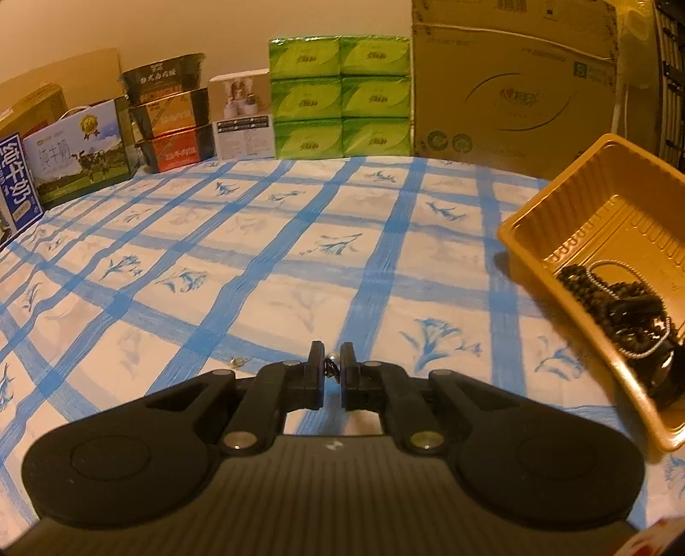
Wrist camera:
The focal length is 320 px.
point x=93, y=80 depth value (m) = 1.07
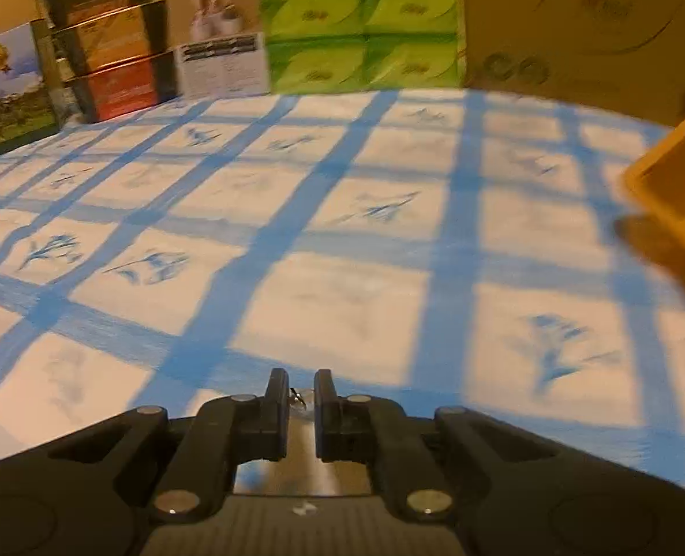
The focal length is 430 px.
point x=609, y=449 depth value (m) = 0.15
